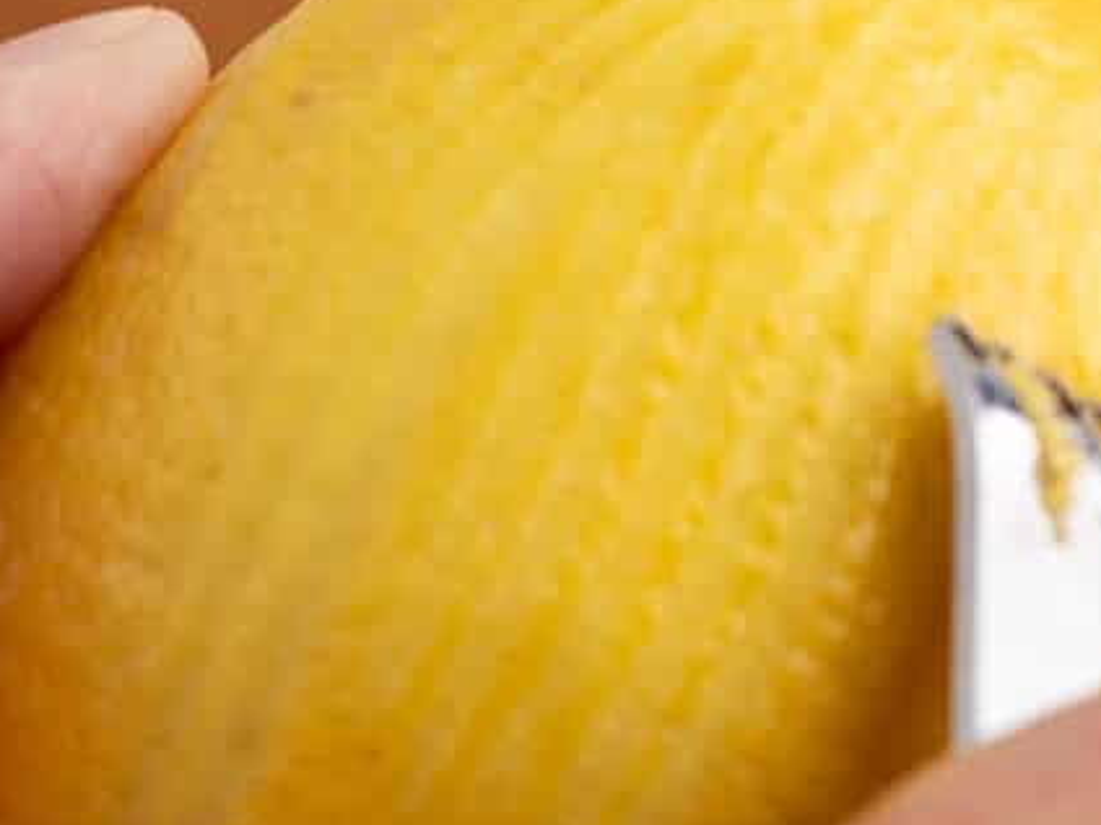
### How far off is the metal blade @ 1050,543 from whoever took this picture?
About 29.4 cm from the camera.

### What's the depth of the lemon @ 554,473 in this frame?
Somewhere near 29.9 cm.

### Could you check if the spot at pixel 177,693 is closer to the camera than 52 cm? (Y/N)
Y.

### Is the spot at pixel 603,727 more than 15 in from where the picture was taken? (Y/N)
N.

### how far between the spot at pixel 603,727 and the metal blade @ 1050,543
Close to 2.4 cm.

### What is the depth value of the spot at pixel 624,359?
Roughly 30.1 cm.

